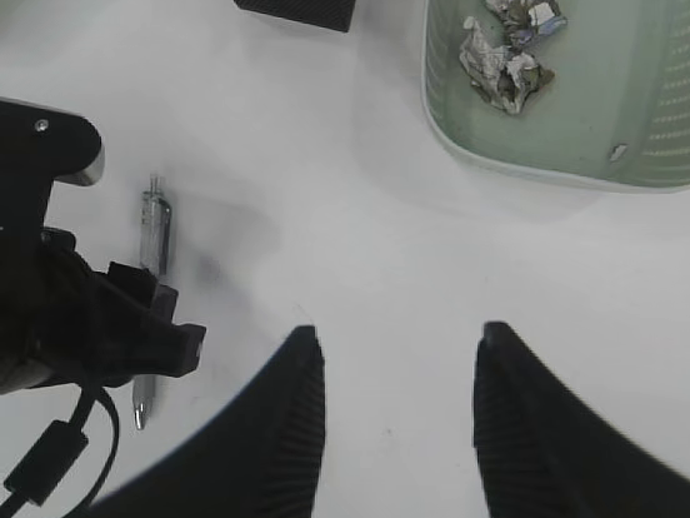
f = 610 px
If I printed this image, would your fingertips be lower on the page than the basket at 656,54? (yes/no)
Yes

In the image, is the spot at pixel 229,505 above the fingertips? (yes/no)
No

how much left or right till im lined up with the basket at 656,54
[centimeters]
Right: 16 cm

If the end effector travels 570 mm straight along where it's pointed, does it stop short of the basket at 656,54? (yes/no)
No

